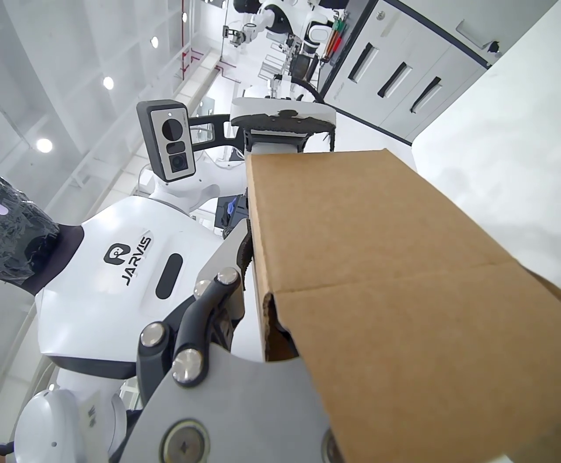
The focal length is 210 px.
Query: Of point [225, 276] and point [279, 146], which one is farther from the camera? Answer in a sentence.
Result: That's point [279, 146].
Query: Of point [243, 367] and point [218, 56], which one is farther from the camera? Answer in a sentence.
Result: That's point [218, 56].
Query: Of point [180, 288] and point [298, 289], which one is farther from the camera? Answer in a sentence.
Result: That's point [180, 288].
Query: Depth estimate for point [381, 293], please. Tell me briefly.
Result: Approximately 6.1 centimetres.
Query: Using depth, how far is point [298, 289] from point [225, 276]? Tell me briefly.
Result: Approximately 3.5 centimetres.
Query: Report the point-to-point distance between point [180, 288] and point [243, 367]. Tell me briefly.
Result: Estimated: 30.5 centimetres.
